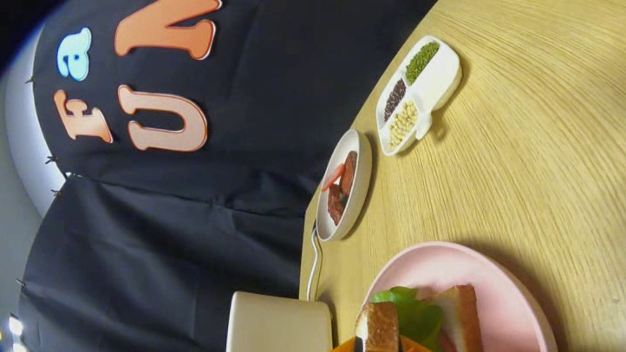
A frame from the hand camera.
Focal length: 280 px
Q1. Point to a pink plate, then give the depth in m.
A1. (534,317), 0.076 m

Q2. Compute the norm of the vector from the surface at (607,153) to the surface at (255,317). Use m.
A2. 0.406 m.

